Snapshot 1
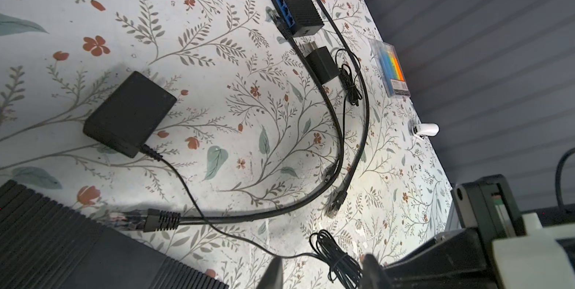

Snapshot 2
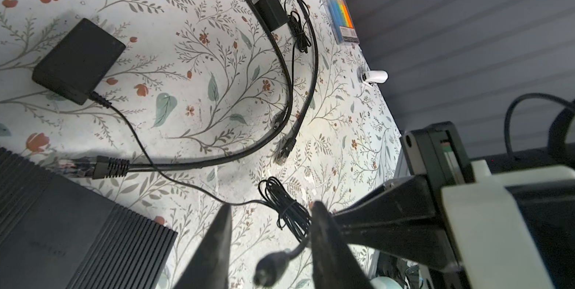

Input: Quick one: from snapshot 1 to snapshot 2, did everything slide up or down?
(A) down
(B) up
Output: (B) up
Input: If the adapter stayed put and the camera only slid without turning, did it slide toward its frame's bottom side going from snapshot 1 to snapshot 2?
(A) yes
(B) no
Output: (A) yes
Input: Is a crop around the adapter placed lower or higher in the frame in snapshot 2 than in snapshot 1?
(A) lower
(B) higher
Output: (B) higher
